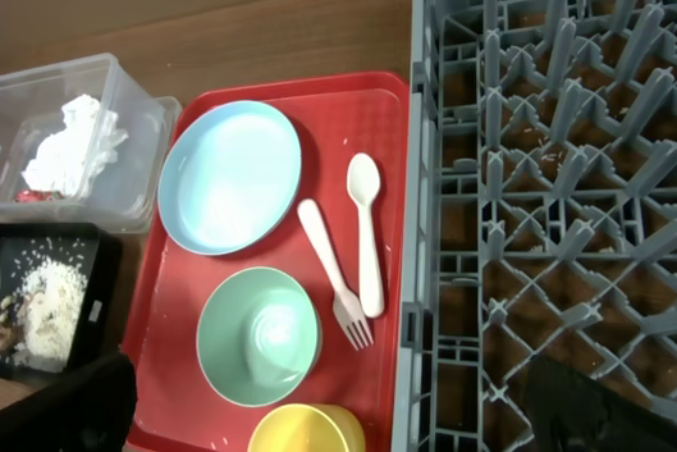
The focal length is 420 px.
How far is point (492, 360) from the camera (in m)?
0.329
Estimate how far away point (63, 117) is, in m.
0.598
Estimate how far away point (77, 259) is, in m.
0.529
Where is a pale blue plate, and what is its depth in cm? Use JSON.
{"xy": [232, 170], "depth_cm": 48.0}
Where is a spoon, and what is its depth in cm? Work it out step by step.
Pixel: (362, 170)
Opposite edges: (362, 152), (367, 315)
Size in pixels = √((367 - 362)² + (315 - 152)²) = 163 px
Physical size ≈ 15.9 cm
Depth = focal length × physical size / size in pixels = 420 × 15.9 / 163 = 41.0 cm
